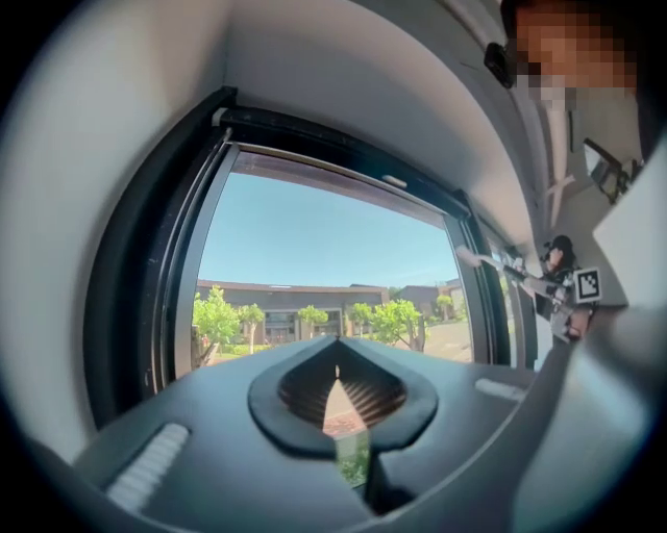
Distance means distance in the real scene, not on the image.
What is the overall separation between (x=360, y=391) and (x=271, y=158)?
0.424 m

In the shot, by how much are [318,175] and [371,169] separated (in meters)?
0.131

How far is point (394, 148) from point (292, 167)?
297 mm

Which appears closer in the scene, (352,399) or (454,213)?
(352,399)

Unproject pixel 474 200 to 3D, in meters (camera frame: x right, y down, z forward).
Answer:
(0.654, -0.286, 0.558)

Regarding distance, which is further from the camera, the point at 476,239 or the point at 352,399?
the point at 476,239

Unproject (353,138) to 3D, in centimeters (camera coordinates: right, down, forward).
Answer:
(4.9, -29.7, 32.2)

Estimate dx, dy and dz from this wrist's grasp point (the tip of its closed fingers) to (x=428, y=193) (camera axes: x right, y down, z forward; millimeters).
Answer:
(253, -242, 264)

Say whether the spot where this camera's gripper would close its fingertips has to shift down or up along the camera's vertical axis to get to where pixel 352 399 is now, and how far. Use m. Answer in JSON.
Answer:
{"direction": "down", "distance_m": 0.041}

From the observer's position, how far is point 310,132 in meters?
0.235

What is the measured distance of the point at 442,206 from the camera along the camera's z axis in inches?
16.59

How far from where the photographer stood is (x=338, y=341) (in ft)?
0.315

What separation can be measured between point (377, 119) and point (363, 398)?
1.644 feet

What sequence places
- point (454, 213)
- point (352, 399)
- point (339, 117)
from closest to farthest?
point (352, 399)
point (339, 117)
point (454, 213)

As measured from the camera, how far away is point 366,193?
0.418m

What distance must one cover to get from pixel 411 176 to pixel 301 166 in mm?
267

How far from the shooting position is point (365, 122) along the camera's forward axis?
12.32 inches

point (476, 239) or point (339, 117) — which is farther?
point (476, 239)

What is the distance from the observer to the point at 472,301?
0.466 metres

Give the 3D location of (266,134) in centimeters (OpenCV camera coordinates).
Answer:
(-11.4, -21.7, 21.3)

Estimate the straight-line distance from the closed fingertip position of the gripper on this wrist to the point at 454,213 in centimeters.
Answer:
59.4

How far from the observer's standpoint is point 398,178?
32.9 centimetres

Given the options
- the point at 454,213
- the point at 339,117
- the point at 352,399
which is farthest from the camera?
the point at 454,213

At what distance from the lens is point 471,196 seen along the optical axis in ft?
1.754

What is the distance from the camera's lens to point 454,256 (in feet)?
1.773

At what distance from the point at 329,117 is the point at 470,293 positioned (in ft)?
2.372
